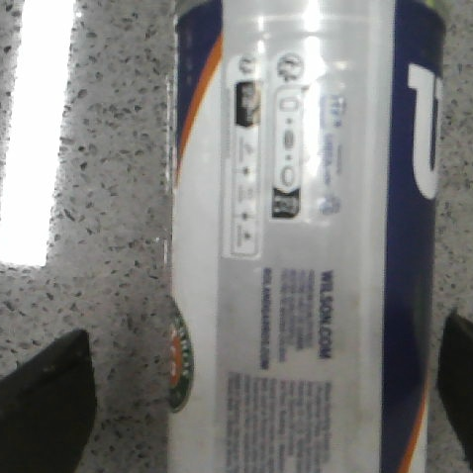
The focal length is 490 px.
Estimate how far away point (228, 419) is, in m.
0.09
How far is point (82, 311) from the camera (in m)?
0.16
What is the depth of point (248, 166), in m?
0.08
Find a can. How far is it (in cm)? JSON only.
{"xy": [308, 121], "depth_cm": 8.1}
